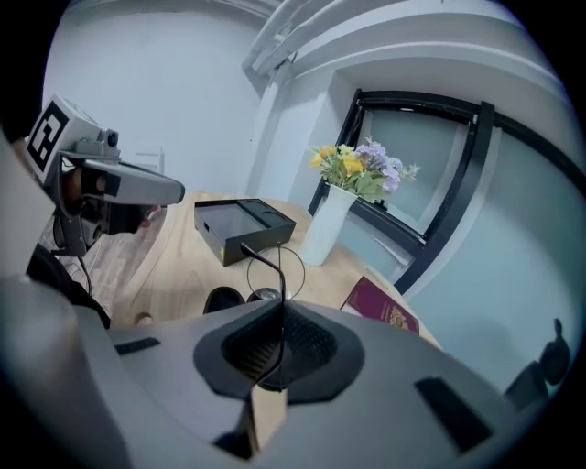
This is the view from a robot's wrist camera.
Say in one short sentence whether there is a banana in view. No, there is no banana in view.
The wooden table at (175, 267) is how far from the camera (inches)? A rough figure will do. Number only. 10
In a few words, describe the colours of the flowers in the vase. Yellow and purple
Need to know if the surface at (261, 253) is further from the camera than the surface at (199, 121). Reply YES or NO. NO
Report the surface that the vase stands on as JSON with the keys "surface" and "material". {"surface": "table", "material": "light wood"}
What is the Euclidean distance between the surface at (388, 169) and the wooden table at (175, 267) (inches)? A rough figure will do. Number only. 21
